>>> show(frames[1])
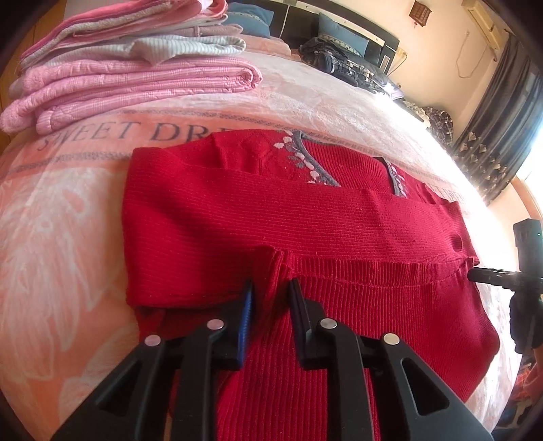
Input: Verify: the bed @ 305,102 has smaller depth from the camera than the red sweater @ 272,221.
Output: no
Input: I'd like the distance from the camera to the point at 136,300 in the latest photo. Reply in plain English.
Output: The estimated depth of the point at 136,300 in the latest photo from the camera is 9.4 cm.
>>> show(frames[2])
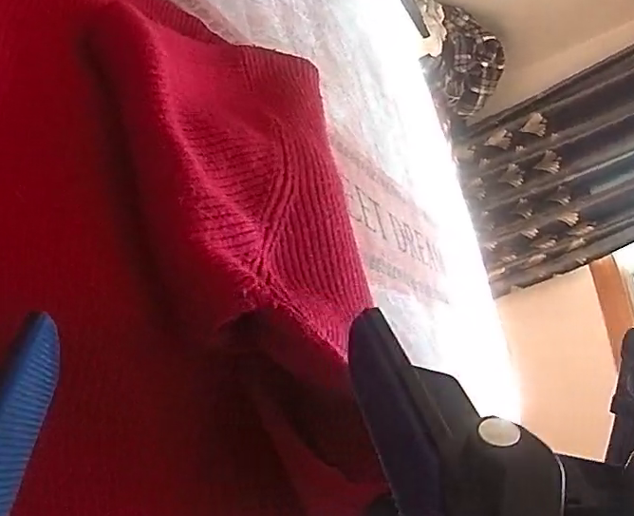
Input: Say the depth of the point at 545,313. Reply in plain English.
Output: The z-distance from the camera to the point at 545,313 is 261.0 cm.
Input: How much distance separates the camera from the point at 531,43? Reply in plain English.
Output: The estimated depth of the point at 531,43 from the camera is 269.5 cm.
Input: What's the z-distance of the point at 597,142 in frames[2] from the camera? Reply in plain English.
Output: The distance from the camera to the point at 597,142 in frames[2] is 259.5 cm.
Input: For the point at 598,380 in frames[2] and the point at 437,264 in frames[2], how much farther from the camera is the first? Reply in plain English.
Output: The point at 598,380 in frames[2] is more remote from the camera than the point at 437,264 in frames[2] by 170.0 cm.
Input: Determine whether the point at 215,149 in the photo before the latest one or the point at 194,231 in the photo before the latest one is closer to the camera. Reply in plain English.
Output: From the camera's viewpoint, the closer of the point at 215,149 in the photo before the latest one and the point at 194,231 in the photo before the latest one is the point at 194,231 in the photo before the latest one.
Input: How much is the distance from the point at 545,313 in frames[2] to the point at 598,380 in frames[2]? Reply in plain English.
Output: The segment joining the point at 545,313 in frames[2] and the point at 598,380 in frames[2] has a length of 41.5 cm.
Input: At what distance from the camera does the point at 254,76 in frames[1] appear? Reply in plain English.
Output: The image puts the point at 254,76 in frames[1] at a depth of 31.5 cm.
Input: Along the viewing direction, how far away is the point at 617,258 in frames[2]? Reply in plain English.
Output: The point at 617,258 in frames[2] sits 251.9 cm from the camera.
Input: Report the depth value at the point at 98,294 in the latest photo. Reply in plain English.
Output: The camera sees the point at 98,294 in the latest photo at a depth of 17.0 cm.
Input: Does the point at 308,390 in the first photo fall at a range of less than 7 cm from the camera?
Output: no
